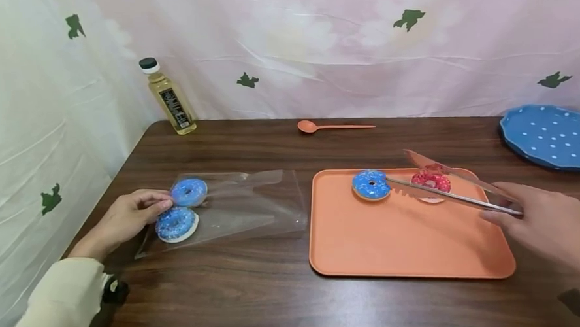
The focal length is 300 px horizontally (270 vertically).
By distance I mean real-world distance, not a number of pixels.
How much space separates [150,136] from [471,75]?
2.418ft

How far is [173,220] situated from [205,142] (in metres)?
0.239

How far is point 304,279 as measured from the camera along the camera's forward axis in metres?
0.470

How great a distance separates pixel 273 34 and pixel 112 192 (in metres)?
0.470

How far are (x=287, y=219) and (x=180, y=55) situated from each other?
42.5 centimetres

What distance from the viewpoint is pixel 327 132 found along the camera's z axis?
0.677 metres

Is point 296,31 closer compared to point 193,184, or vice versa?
point 296,31

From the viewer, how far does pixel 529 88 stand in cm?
59.7

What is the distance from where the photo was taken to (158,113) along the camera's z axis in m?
0.793

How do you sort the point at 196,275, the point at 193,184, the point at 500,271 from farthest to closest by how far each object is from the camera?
the point at 193,184 > the point at 196,275 > the point at 500,271

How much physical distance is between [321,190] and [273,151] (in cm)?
15.8

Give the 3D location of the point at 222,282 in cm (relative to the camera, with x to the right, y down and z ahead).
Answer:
(-10.2, 20.1, 48.3)

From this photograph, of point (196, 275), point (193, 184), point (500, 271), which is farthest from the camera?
point (193, 184)

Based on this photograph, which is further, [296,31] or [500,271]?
[296,31]

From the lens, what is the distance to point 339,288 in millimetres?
452

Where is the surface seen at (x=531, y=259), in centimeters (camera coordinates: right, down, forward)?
(35.2, 15.5, 42.8)

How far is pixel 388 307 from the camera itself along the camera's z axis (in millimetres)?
426

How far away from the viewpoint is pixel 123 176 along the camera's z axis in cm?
66.1

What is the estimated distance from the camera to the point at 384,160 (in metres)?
0.597

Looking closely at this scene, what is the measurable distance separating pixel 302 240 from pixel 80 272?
0.991 feet

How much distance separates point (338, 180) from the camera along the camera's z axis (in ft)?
1.864

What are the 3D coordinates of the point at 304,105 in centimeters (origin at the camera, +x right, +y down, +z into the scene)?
(3.4, -14.5, 67.5)

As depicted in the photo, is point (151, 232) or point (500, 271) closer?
point (500, 271)
